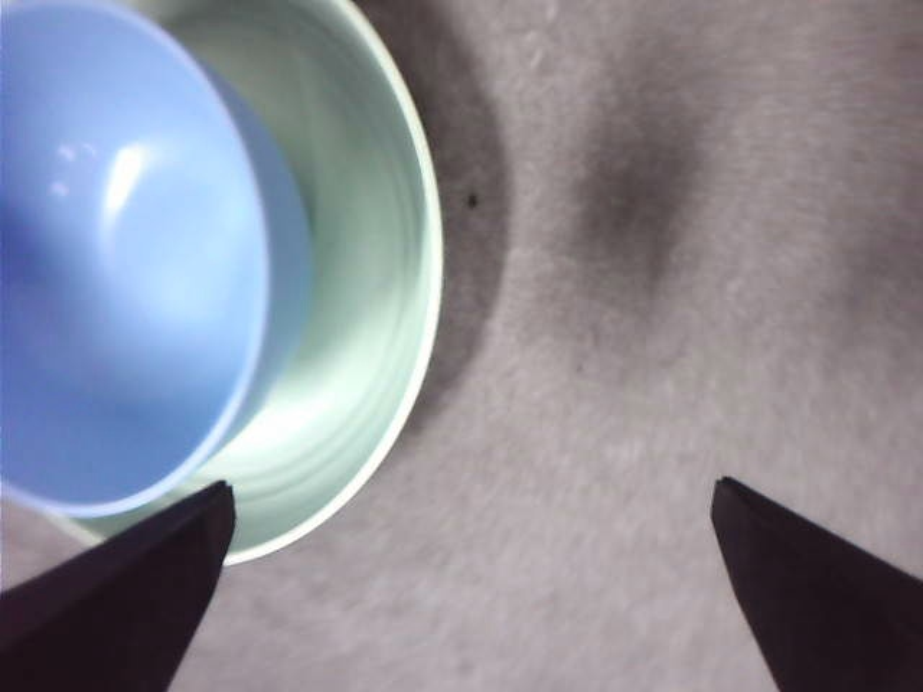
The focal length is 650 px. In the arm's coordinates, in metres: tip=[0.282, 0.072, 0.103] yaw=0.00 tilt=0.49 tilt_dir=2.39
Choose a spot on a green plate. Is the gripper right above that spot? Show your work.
Green plate: pixel (309, 64)
Where the gripper would land: (566, 435)
Error right in the image ≈ -0.084 m
Error up in the image ≈ 0.115 m
Image right, in the arm's axes = (cos(yaw), sin(yaw)) = (cos(0.00), sin(0.00)) = (1.000, 0.000)
Image up, in the arm's axes = (-sin(yaw), cos(yaw)) = (0.000, 1.000)
Move = error right × image right + error up × image up = -0.084 × (1.000, 0.000) + 0.115 × (0.000, 1.000) = (-0.084, 0.115) m
Goal = tip + move = (0.282, 0.072) + (-0.084, 0.115) = (0.198, 0.187) m
Length of the move = √((-0.084)² + 0.115²) = 0.142 m
Lined up (within 0.02 m)? 0.142 ≥ 0.02, so no
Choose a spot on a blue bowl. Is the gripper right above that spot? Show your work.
Blue bowl: pixel (155, 227)
Where the gripper would land: (566, 435)
Error right in the image ≈ -0.145 m
Error up in the image ≈ 0.065 m
Image right, in the arm's axes = (cos(yaw), sin(yaw)) = (cos(0.00), sin(0.00)) = (1.000, 0.000)
Image up, in the arm's axes = (-sin(yaw), cos(yaw)) = (0.000, 1.000)
Move = error right × image right + error up × image up = -0.145 × (1.000, 0.000) + 0.065 × (0.000, 1.000) = (-0.145, 0.065) m
Goal = tip + move = (0.282, 0.072) + (-0.145, 0.065) = (0.137, 0.137) m
Length of the move = √((-0.145)² + 0.065²) = 0.159 m
Lined up (within 0.02 m)? 0.159 ≥ 0.02, so no
